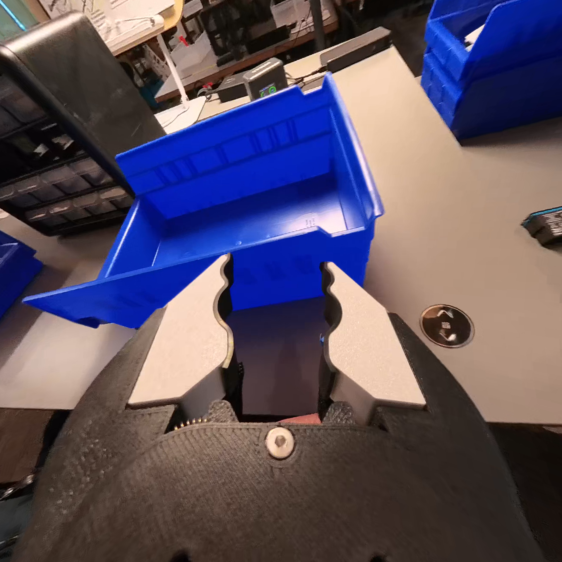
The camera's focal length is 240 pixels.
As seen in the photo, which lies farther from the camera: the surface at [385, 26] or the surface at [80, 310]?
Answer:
The surface at [385, 26].
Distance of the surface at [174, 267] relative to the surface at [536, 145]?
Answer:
0.575 m.
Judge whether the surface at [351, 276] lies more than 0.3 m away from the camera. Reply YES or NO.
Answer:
NO.
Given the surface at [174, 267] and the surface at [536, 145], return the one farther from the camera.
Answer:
The surface at [536, 145].
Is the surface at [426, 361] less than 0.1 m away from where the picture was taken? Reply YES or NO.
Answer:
YES.
